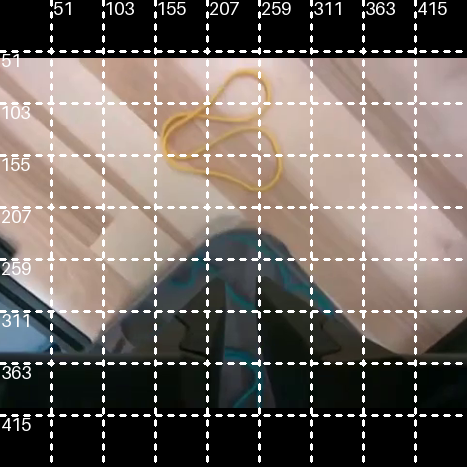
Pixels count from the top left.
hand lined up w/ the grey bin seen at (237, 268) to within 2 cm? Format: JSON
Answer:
{"answer": false}
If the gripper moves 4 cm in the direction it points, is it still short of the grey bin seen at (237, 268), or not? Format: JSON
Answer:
{"answer": true}
